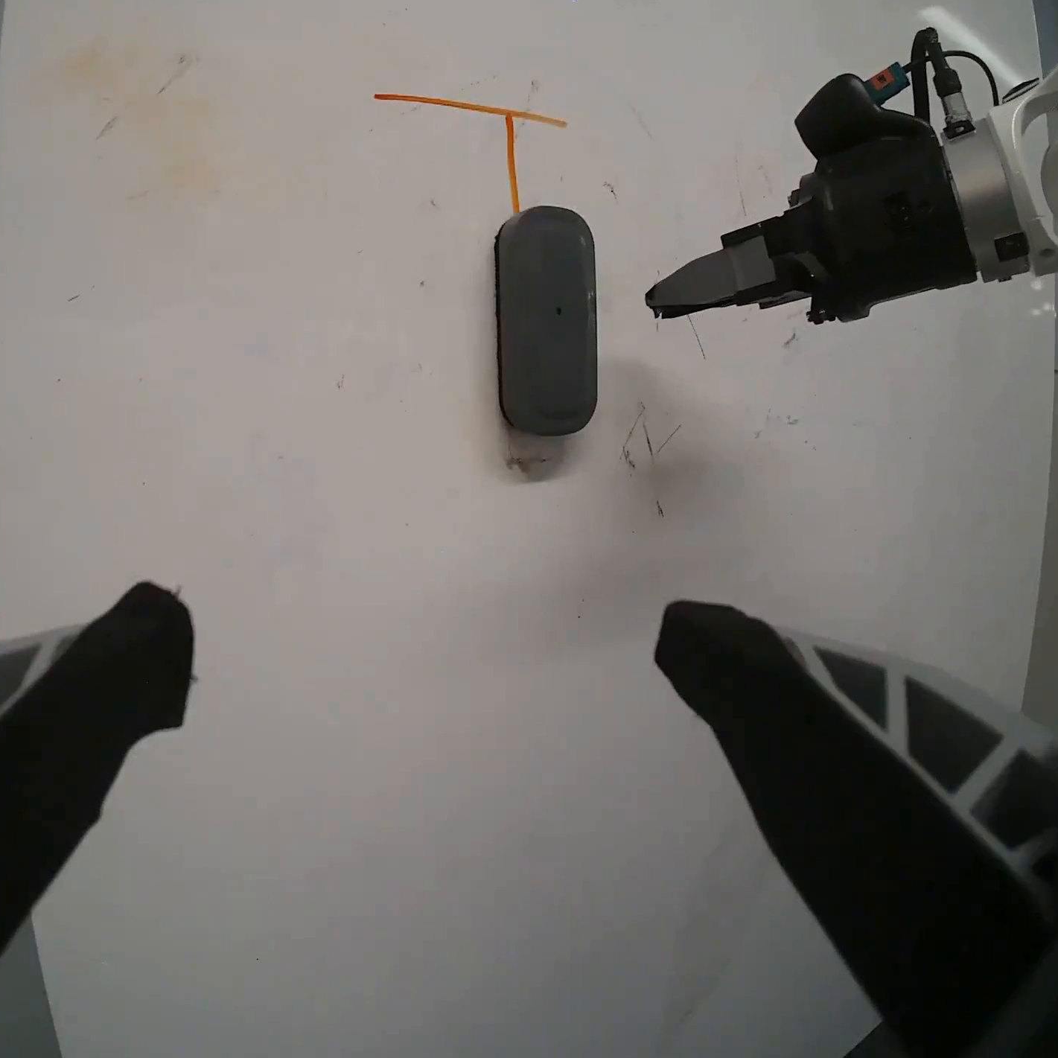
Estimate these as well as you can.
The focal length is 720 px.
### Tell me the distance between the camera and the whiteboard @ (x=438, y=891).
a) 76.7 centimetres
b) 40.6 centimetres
b

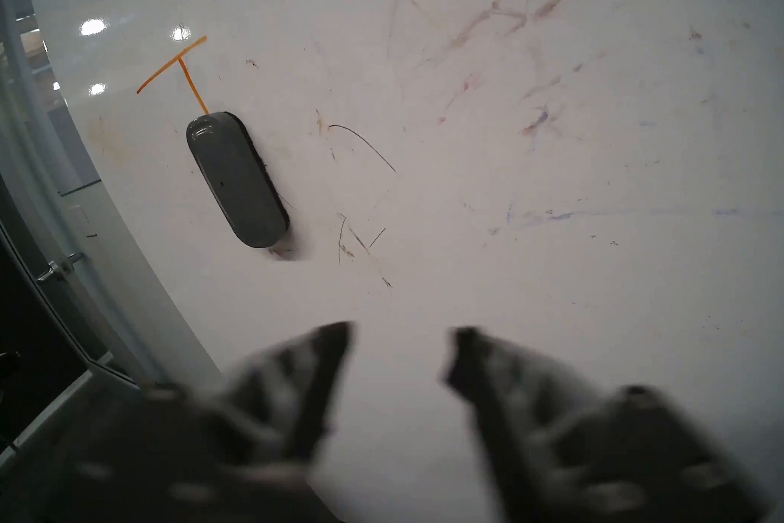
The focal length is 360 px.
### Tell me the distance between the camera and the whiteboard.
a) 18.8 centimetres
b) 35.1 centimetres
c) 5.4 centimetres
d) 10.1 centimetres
a

